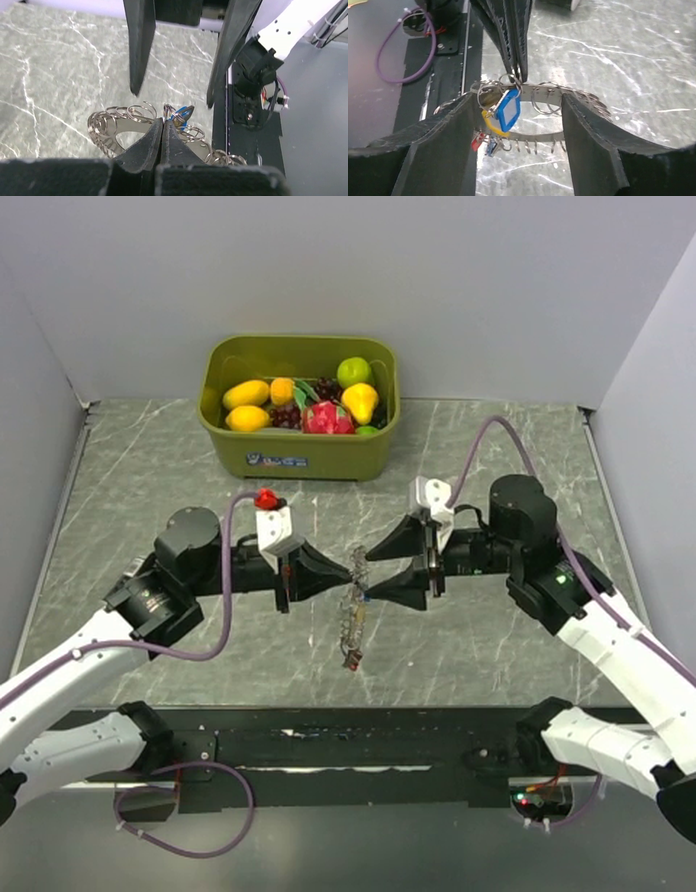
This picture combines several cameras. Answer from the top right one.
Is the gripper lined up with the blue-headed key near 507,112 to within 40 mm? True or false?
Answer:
True.
